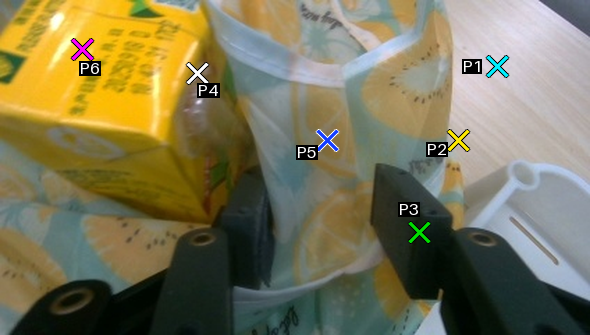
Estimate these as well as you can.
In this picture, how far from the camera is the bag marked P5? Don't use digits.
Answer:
Nine centimetres.
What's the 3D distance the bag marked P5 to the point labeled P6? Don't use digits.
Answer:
Six centimetres.
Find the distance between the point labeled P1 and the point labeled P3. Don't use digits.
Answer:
Twenty-three centimetres.
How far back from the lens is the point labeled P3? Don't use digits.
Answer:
Seven centimetres.
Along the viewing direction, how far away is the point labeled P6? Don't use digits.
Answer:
Seven centimetres.
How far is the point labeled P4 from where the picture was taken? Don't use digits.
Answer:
Eight centimetres.
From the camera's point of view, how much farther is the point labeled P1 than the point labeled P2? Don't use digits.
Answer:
Three centimetres.
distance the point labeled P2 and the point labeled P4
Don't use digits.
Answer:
Eighteen centimetres.
